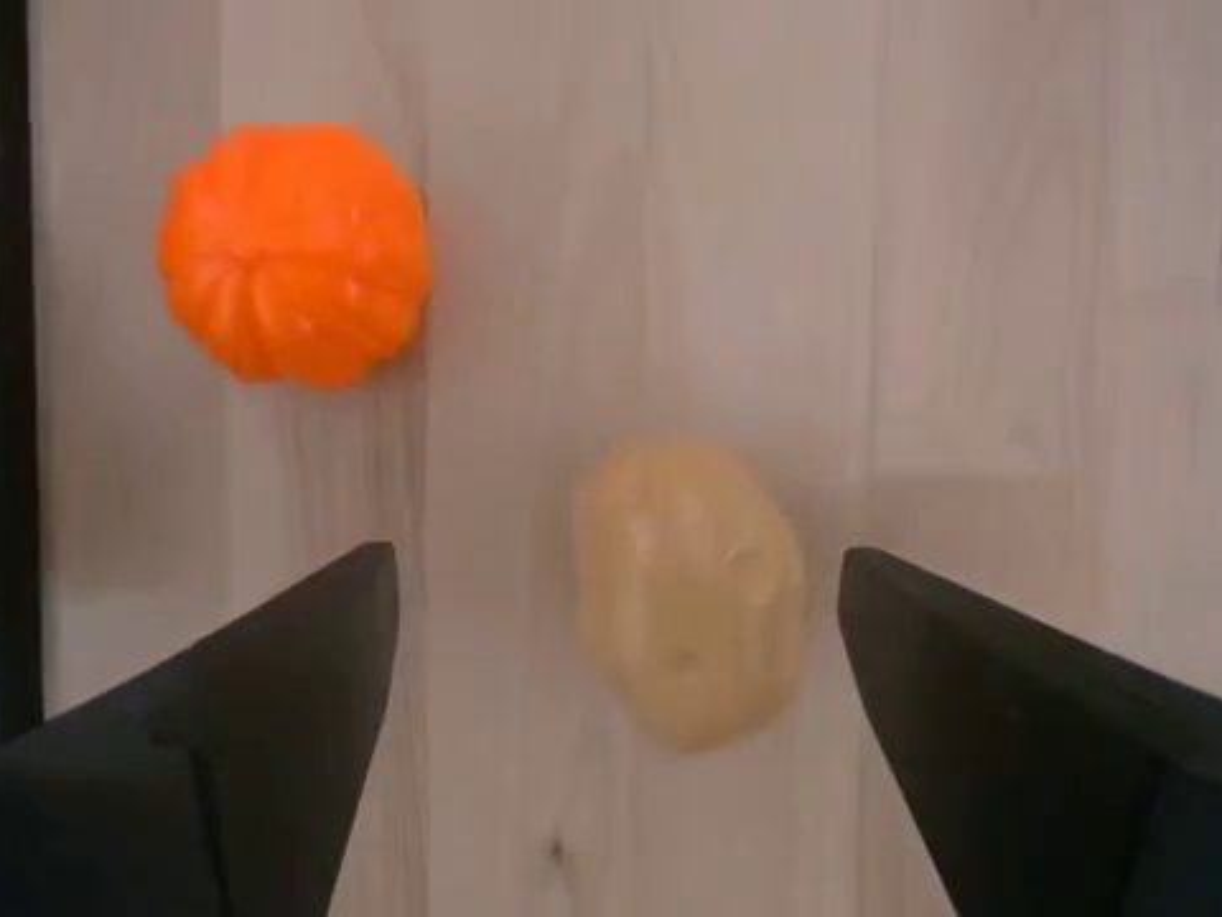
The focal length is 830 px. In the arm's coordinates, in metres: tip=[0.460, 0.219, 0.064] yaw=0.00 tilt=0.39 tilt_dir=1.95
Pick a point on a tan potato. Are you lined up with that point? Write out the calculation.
Tan potato: pixel (691, 587)
Going straight down, the gripper lands at: (645, 555)
Error right in the image ≈ 0.008 m
Error up in the image ≈ -0.005 m
Image right, in the arm's axes = (cos(yaw), sin(yaw)) = (cos(0.00), sin(0.00)) = (1.000, 0.000)
Image up, in the arm's axes = (-sin(yaw), cos(yaw)) = (0.000, 1.000)
Move = error right * image right + error up * image up = 0.008 * (1.000, 0.000) + (-0.005) * (0.000, 1.000) = (0.008, -0.005) m
New position = tip + move = (0.460, 0.219) + (0.008, -0.005) = (0.468, 0.214) m
Length of the move = sqrt(0.008^2 + (-0.005)^2) = 0.009 m
Lined up (within 0.02 m)? 0.009 < 0.02, so yes
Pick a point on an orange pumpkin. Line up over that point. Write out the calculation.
Orange pumpkin: pixel (294, 250)
Going straight down, the gripper lands at: (645, 555)
Error right in the image ≈ -0.063 m
Error up in the image ≈ 0.055 m
Image right, in the arm's axes = (cos(yaw), sin(yaw)) = (cos(0.00), sin(0.00)) = (1.000, 0.000)
Image up, in the arm's axes = (-sin(yaw), cos(yaw)) = (0.000, 1.000)
Move = error right * image right + error up * image up = -0.063 * (1.000, 0.000) + 0.055 * (0.000, 1.000) = (-0.063, 0.055) m
New position = tip + move = (0.460, 0.219) + (-0.063, 0.055) = (0.397, 0.274) m
Length of the move = sqrt((-0.063)^2 + 0.055^2) = 0.084 m
Lined up to begin with (within 0.02 m)? 0.084 >= 0.02, so no
